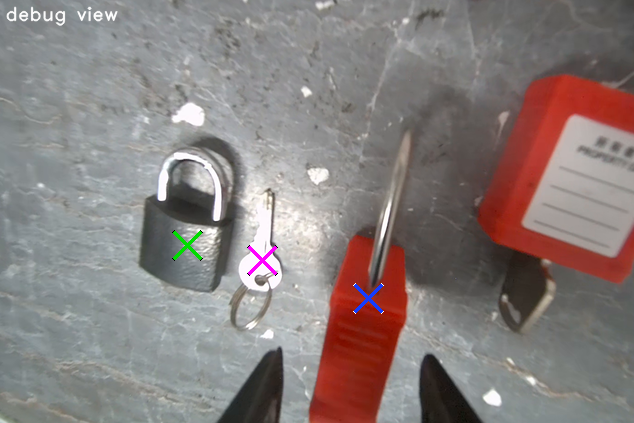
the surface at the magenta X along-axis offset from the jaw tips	3.9 centimetres
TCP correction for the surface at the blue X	0.6 centimetres right and 2.6 centimetres up
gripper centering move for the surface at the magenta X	3.4 centimetres left and 0.8 centimetres up
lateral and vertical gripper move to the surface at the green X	5.9 centimetres left and 2.0 centimetres up
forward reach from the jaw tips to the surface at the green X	3.3 centimetres
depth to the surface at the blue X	8.3 centimetres
